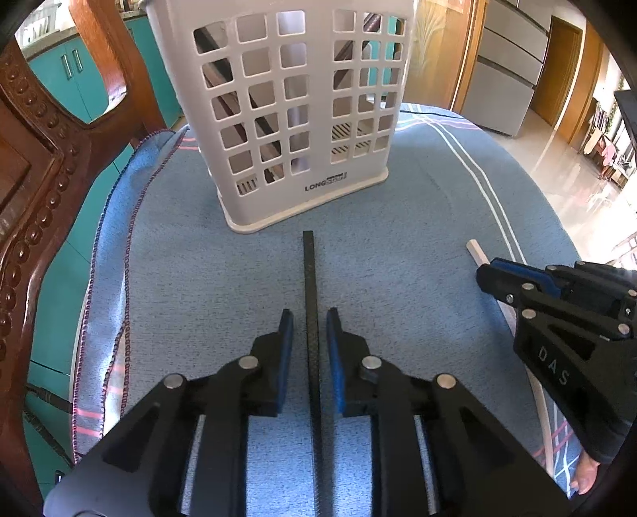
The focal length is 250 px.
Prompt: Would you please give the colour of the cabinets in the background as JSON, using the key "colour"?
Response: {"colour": "teal"}

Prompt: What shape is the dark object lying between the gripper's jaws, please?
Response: It is long, thin and straight, like a stick.

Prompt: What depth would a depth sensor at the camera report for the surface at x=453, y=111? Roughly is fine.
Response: approximately 70 centimetres

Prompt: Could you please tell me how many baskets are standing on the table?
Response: There is one basket on the table.

